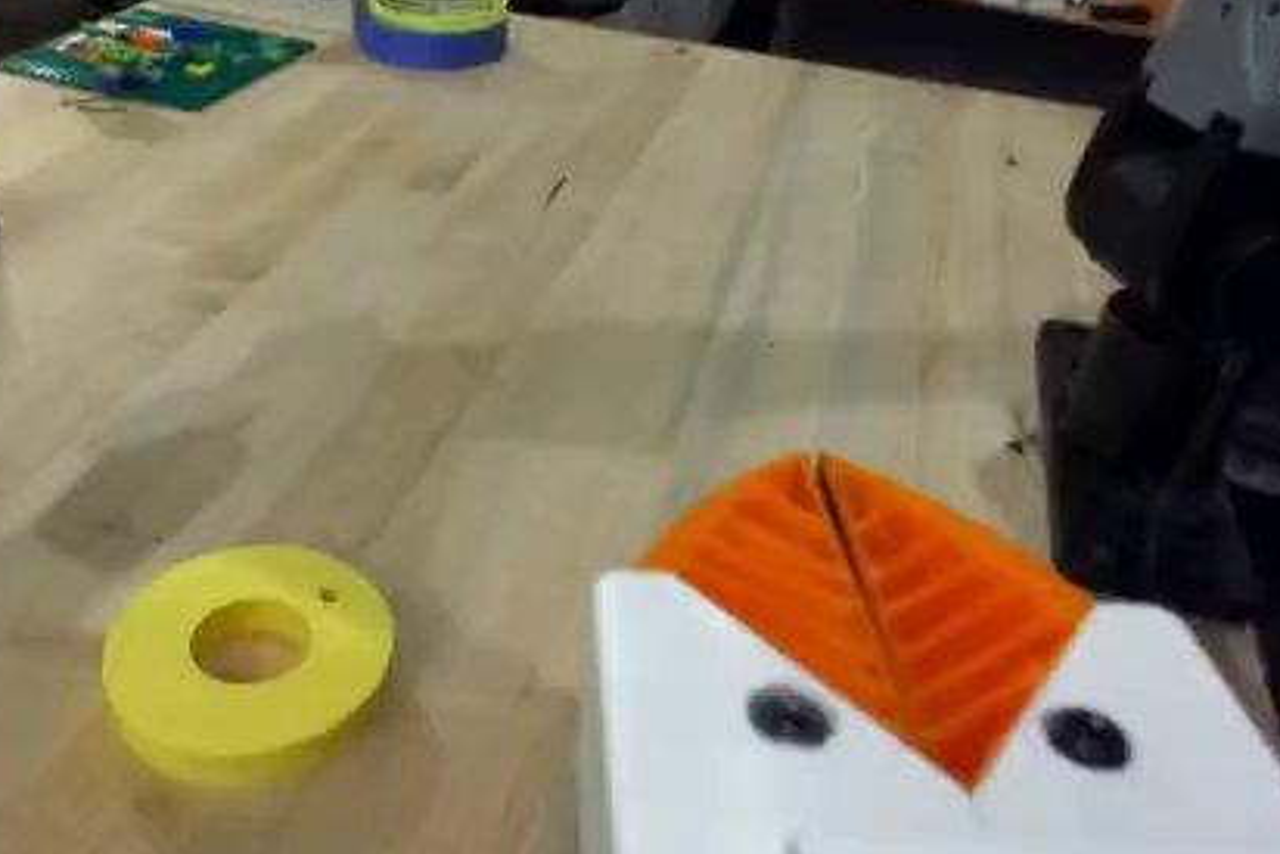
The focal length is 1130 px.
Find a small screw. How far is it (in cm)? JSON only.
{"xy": [787, 715], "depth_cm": 11.6}
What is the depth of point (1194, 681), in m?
0.119
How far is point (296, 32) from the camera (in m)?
0.893
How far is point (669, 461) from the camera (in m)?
0.473
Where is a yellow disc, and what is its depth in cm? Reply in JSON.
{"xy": [250, 641], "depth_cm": 37.1}
